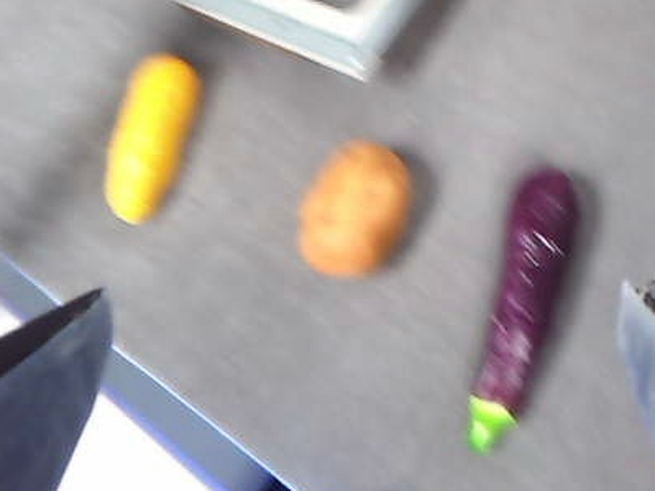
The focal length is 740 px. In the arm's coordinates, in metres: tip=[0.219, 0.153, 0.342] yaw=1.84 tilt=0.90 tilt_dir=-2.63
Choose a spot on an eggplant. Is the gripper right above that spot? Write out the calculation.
Eggplant: at (527, 281)
Spot straight below the gripper: (538, 483)
Error right in the image ≈ 0.008 m
Error up in the image ≈ 0.100 m
Image right, in the arm's axes = (cos(yaw), sin(yaw)) = (cos(1.84), sin(1.84)) = (-0.266, 0.964)
Image up, in the arm's axes = (-sin(yaw), cos(yaw)) = (-0.964, -0.266)
Move = error right × image right + error up × image up = 0.008 × (-0.266, 0.964) + 0.100 × (-0.964, -0.266) = (-0.099, -0.019) m
Goal = tip + move = (0.219, 0.153) + (-0.099, -0.019) = (0.120, 0.134) m
Length of the move = √((-0.099)² + (-0.019)²) = 0.101 m
Lined up (within 0.02 m)? 0.101 ≥ 0.02, so no
